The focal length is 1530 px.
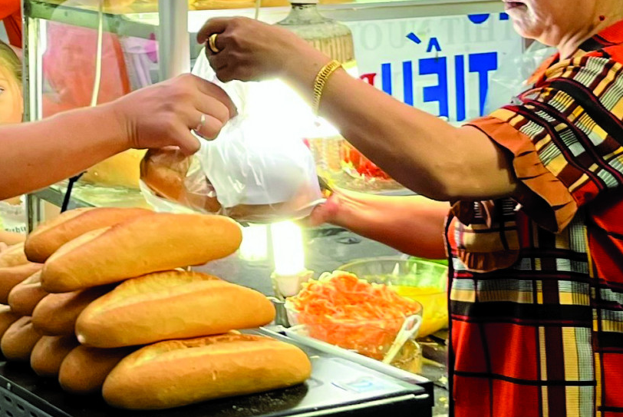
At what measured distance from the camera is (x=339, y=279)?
140 inches

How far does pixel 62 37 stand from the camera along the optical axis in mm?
3599

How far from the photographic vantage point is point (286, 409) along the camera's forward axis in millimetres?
2098

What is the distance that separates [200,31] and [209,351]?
63 centimetres

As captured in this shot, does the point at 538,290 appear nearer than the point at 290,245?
Yes

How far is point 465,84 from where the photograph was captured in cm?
365

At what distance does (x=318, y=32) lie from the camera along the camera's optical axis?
8.88 feet

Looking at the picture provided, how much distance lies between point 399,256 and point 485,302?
4.25 ft

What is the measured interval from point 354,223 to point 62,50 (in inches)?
38.2

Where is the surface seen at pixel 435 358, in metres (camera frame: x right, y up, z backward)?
(0.27, -0.33, -3.47)

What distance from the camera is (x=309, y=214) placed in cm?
294

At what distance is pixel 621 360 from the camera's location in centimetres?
258

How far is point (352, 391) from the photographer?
2.18 metres

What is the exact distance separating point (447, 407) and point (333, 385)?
93 cm

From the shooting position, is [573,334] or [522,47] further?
[522,47]

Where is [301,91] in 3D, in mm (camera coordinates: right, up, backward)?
(-15, 183, -2407)

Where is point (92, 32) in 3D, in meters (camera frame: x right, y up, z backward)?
(-0.49, 0.40, -3.44)

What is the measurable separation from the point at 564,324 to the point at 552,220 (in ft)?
0.67

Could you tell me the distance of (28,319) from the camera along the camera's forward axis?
2.35m

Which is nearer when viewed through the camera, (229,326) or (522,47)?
(229,326)

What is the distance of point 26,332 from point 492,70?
1677 millimetres
